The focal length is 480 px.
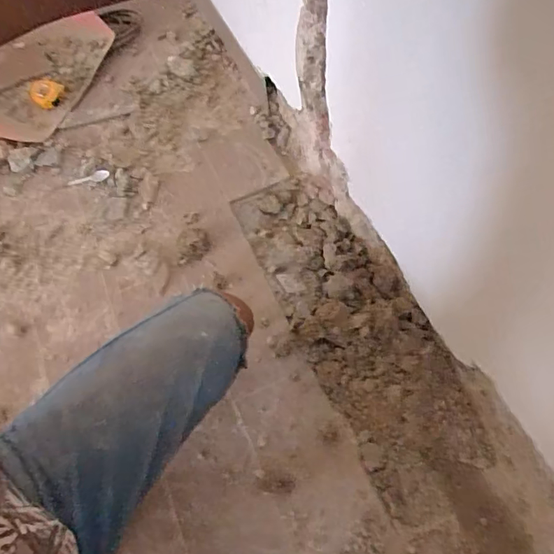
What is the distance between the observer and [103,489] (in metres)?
0.54

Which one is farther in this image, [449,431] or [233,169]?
[233,169]

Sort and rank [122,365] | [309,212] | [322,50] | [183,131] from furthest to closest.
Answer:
[183,131] > [309,212] > [322,50] > [122,365]

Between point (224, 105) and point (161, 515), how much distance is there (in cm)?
85.0

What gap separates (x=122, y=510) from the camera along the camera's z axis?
0.54 metres

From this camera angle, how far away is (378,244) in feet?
2.94

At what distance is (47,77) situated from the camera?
110.9 cm

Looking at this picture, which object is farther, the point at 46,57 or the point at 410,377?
the point at 46,57

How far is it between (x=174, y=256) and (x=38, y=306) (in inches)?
10.68

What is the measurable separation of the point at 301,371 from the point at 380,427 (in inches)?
6.12

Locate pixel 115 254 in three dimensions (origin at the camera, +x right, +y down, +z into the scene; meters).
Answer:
(-0.320, -0.045, 0.943)

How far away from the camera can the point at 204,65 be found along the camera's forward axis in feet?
3.86

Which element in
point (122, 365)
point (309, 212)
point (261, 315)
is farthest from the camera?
point (309, 212)

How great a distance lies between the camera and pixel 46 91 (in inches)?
43.69

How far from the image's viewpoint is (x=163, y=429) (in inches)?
22.53

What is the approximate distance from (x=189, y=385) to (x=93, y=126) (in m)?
0.77

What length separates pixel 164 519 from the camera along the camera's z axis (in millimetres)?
736

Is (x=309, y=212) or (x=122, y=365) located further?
(x=309, y=212)

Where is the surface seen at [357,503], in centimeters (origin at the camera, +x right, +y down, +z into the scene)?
(12.2, 34.4, 72.4)

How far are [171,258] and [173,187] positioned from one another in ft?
0.58

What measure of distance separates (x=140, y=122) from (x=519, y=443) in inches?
38.64

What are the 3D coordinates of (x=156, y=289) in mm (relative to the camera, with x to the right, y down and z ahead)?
(-230, 23, 909)

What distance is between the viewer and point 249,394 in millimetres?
815
